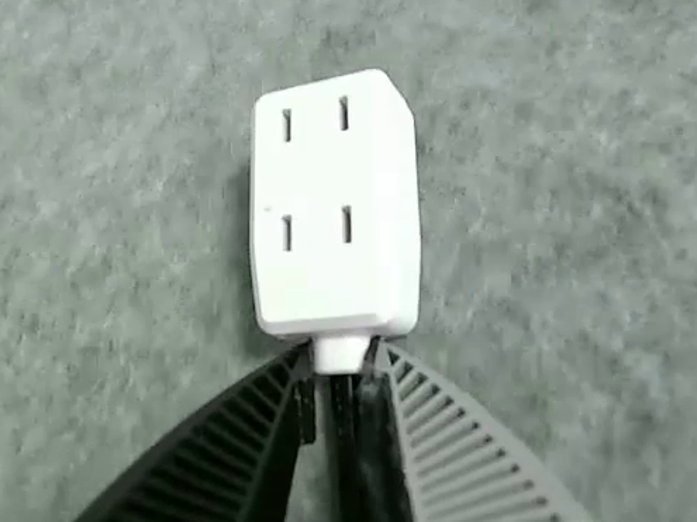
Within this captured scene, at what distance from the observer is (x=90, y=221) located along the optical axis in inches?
5.78

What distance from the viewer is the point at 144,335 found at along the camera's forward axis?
0.437 ft

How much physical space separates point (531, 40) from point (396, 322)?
0.201 feet

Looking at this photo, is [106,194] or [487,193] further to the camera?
[106,194]

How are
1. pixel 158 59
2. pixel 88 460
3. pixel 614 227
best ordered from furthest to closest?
pixel 158 59
pixel 88 460
pixel 614 227

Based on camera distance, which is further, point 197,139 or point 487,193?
point 197,139

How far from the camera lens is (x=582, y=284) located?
0.107 metres

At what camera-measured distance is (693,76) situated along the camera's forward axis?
111 millimetres

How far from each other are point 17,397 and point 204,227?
5.6 centimetres

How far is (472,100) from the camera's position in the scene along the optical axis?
123 millimetres

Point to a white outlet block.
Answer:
(333, 203)

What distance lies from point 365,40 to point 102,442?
99 mm

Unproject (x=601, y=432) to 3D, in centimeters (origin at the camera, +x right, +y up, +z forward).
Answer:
(4.0, -2.7, 9.9)

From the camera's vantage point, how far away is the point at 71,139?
0.156m

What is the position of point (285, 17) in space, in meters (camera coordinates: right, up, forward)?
(-0.014, 0.055, 0.145)

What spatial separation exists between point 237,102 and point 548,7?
0.068 m

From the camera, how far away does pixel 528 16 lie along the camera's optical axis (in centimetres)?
12.4

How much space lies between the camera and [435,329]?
0.371 feet
